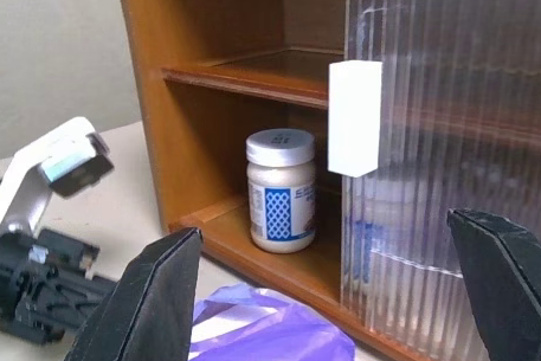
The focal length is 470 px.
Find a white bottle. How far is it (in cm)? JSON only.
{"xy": [278, 153], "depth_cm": 33.9}
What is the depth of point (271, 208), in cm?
35.7
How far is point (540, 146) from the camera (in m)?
0.19
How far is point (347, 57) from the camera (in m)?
0.23
